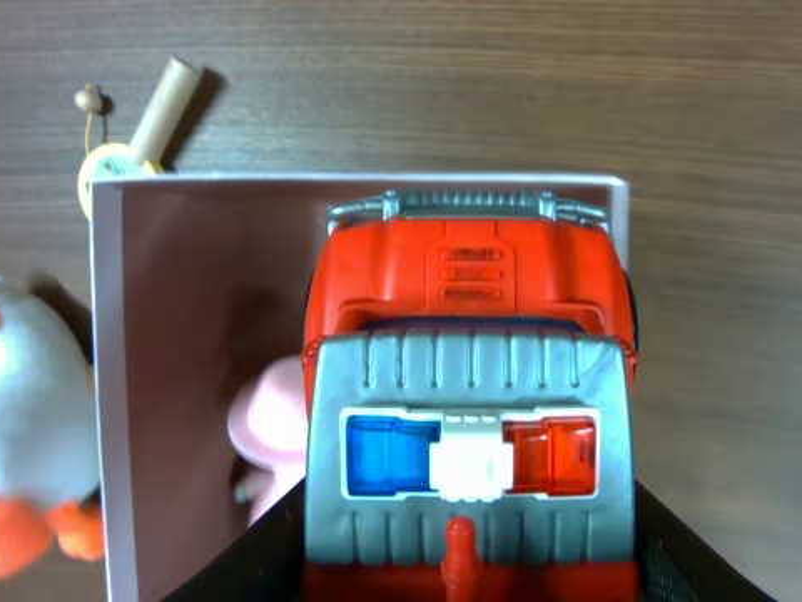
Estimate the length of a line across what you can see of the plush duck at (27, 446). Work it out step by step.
Physical size ≈ 13.6 cm
Opposite edges: (27, 293), (27, 564)
Size in the image = 564 - 293 = 271 px
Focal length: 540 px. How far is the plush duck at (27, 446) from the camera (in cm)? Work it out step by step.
Depth = focal length × physical size / size in the image = 540 × 13.6 / 271 = 27.1 cm
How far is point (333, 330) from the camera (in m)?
0.077
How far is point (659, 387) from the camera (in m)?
0.266
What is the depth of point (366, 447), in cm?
6.7
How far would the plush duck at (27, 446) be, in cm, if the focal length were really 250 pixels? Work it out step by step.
Depth = focal length × physical size / size in the image = 250 × 13.6 / 271 = 12.5 cm
